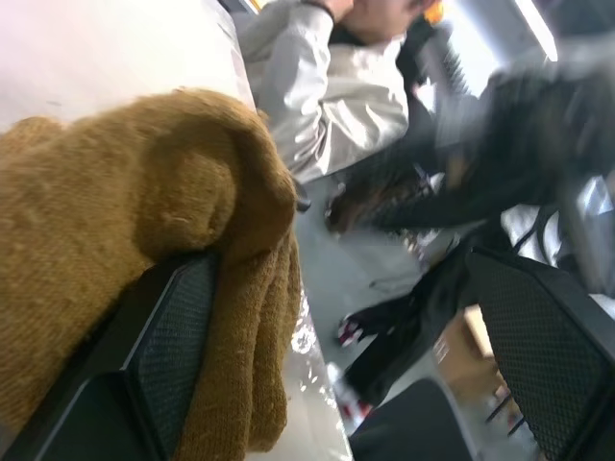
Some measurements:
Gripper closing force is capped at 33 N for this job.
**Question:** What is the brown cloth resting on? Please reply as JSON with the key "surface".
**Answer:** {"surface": "pale tabletop"}

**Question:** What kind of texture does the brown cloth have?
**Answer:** fuzzy, like terry cloth

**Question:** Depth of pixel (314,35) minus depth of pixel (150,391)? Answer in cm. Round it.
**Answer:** 58cm

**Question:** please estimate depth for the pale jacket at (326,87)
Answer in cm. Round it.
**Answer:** 72cm

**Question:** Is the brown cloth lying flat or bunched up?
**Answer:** The brown cloth is bunched up and folded.

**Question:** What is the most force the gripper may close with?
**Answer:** The gripper may close with at most 33 N of force.

